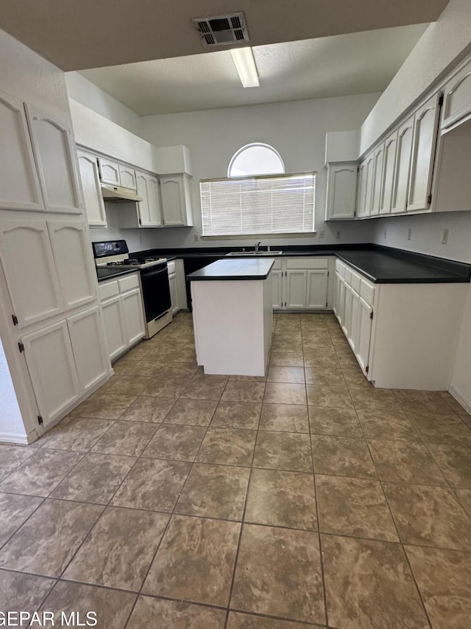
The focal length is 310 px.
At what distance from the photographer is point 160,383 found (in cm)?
277

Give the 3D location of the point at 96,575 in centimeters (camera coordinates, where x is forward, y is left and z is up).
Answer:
(121, 55, -104)

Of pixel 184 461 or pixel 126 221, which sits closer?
pixel 184 461

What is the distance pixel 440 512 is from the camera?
4.61 feet

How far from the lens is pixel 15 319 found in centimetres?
190

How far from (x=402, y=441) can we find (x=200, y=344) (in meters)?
1.74

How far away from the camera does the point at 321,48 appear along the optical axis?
319 cm

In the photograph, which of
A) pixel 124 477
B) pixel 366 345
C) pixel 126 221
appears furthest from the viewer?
pixel 126 221

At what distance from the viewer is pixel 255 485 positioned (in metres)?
1.61

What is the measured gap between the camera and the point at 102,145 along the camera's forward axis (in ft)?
11.2

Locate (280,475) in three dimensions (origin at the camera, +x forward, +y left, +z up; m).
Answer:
(1.66, -0.25, -0.88)

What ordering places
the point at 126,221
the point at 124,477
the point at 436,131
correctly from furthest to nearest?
the point at 126,221, the point at 436,131, the point at 124,477

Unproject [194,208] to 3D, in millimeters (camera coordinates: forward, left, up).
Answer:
(5279, 693, 1791)

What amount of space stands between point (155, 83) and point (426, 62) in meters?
3.08

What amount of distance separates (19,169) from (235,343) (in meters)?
1.97

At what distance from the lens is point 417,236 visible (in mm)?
3119

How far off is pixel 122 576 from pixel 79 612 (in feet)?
0.54

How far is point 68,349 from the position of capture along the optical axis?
2348mm

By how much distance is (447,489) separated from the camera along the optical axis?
60.2 inches

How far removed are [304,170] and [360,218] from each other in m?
1.22

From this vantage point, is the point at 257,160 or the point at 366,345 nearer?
the point at 366,345

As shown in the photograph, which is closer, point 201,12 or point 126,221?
point 201,12

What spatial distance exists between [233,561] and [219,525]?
0.18 meters
